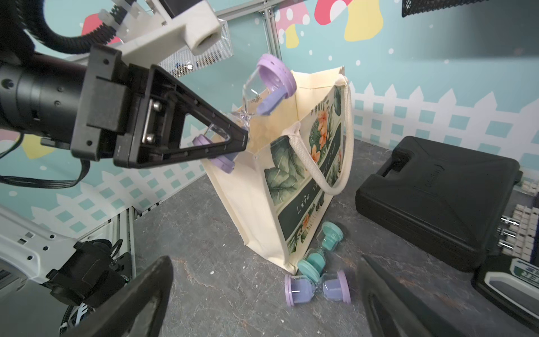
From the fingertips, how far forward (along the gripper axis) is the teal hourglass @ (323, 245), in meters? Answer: 0.207 meters.
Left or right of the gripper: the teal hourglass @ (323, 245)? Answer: Right.
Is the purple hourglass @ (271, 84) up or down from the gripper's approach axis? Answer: Up.
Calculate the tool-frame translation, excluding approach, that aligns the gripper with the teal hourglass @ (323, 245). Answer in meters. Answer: 0.115 meters right; 0.216 meters down.
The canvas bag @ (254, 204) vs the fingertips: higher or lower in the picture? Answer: Higher.
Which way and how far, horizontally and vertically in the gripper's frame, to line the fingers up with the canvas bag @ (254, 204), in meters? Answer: 0.019 meters left; 0.093 meters down.
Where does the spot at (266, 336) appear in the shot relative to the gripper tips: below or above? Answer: Below.
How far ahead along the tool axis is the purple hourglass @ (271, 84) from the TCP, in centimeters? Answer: 12.3 centimeters.
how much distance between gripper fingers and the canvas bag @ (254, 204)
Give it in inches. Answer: 7.7 inches.
